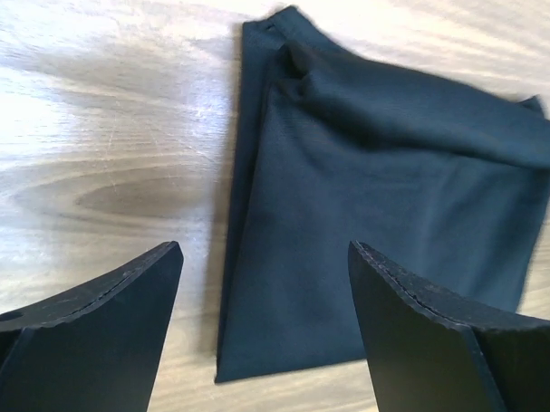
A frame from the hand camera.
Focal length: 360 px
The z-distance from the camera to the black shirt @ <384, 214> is twenty-two centimetres.
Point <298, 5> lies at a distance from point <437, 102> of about nine centimetres.
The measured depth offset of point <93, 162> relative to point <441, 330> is nine centimetres.
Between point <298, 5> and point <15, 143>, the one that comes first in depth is point <15, 143>.
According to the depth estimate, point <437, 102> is nineteen centimetres from the camera.
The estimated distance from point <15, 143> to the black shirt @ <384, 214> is nineteen centimetres.
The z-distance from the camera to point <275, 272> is nineteen centimetres.
